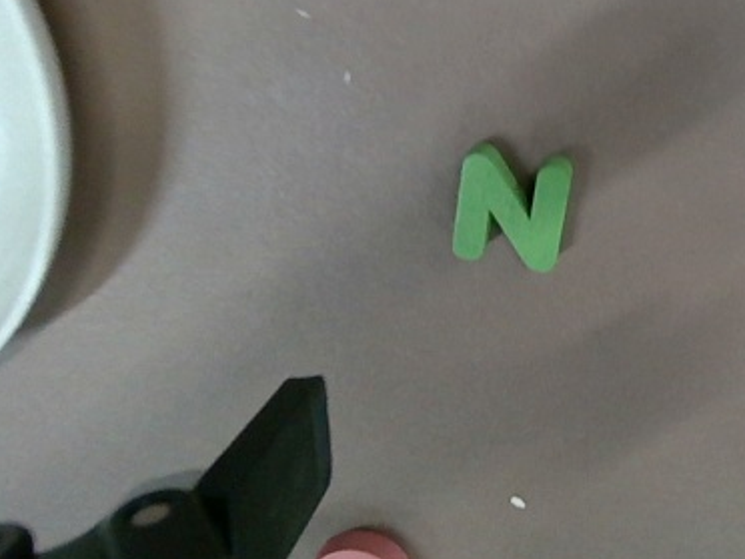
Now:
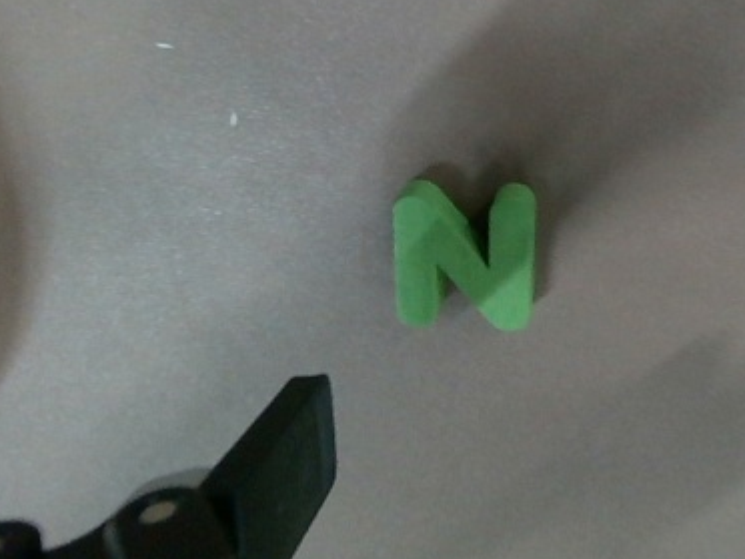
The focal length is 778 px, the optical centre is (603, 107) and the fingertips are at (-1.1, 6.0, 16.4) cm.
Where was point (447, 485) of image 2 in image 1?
[466, 397]
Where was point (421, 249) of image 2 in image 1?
[479, 198]
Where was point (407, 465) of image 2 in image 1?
[436, 377]
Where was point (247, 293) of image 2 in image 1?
[332, 218]
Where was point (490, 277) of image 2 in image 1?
[530, 227]
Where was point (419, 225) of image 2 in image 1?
[480, 179]
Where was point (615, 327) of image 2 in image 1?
[622, 278]
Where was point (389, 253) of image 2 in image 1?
[453, 198]
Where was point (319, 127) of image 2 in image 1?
[412, 91]
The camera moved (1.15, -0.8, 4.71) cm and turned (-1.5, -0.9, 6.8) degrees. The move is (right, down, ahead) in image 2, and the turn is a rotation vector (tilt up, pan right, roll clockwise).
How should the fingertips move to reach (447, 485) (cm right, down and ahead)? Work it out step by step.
Match in image 1: (466, 397)
Lens distortion: small
With the camera's turn undone = (466, 397) rotated by (1.5, 0.9, -6.8) degrees = (513, 387)
Parallax in y = 387 - 485 = -98 px
Pixels from centre = 387 - 107 = 280 px
Depth = (focal length * move down - pixels from centre * move ahead) / parallax = (778 * (-0.8) - 280 * 4.71) / (-98) = (-622.4 - 1318.8) / (-98) = -1941.2 / (-98) = 19.8 cm
Right of the camera = (x - centre x) * depth / focal length = (447 - 603) * 19.8 / 778 = -4.0 cm
Down from the camera = (y - centre y) * depth / focal length = (485 - 107) * 19.8 / 778 = 9.6 cm
Offset = (right, down, depth) - fingertips = (-4.0, 9.6, 19.8) - (-1.1, 6.0, 16.4) = (-2.9, 3.6, 3.4) cm
Between the fingers? no
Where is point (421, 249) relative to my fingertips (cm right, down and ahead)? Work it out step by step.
Match in image 1: (479, 198)
Lens distortion: small
With the camera's turn undone = (479, 198) rotated by (1.5, 0.9, -6.8) degrees = (502, 191)
Parallax in x = 502 - 421 = 81 px
Pixels from centre = 502 - 603 = -101 px
Depth = (focal length * move right - pixels from centre * move ahead) / parallax = (778 * 1.15 - (-101) * 4.71) / 81 = (894.7 - (-475.71)) / 81 = 1370.41 / 81 = 16.9 cm
Right of the camera = (x - centre x) * depth / focal length = (421 - 603) * 16.9 / 778 = -4.0 cm
Down from the camera = (y - centre y) * depth / focal length = (249 - 107) * 16.9 / 778 = 3.1 cm
Offset = (right, down, depth) - fingertips = (-4.0, 3.1, 16.9) - (-1.1, 6.0, 16.4) = (-2.9, -2.9, 0.5) cm
Between the fingers? no
